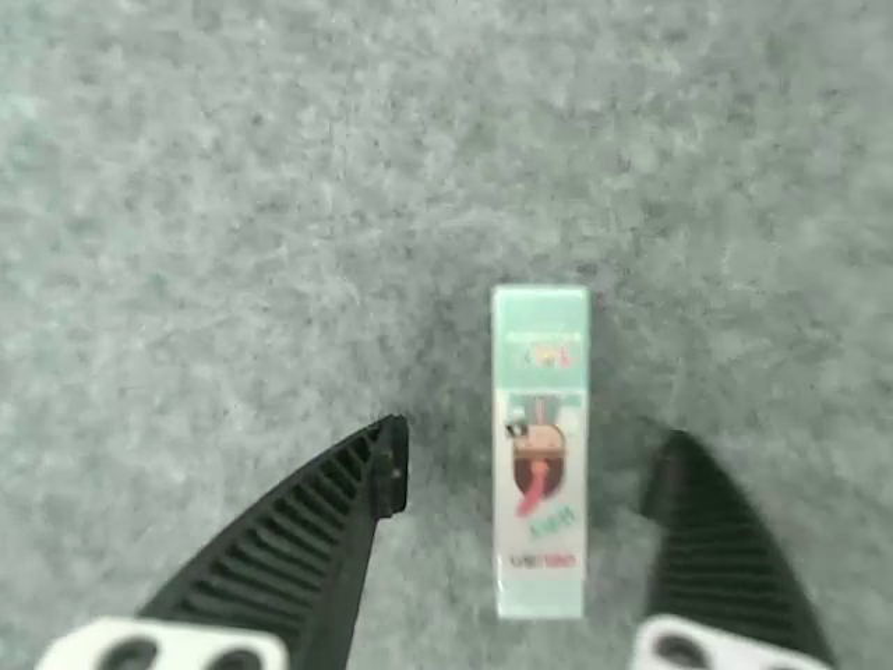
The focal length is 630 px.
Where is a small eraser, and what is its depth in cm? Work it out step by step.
Pixel: (540, 321)
Endpoints: (540, 285), (540, 617)
Apparent size = 617 − 285 = 332 px
Real size ≈ 6.3 cm
Distance from the camera = focal length × real size / apparent size = 630 × 6.3 / 332 = 12.0 cm
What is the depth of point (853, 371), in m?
0.12
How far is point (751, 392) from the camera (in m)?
0.13
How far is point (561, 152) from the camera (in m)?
0.12
